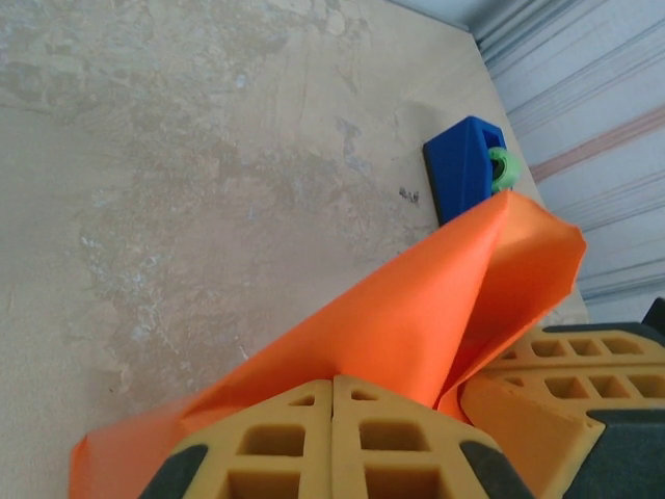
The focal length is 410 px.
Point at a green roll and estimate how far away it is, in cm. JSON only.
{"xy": [506, 166], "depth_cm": 40.4}
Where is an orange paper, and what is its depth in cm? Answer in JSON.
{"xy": [434, 314], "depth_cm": 9.3}
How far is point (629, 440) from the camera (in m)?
0.11
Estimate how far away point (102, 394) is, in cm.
20.6
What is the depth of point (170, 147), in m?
0.27
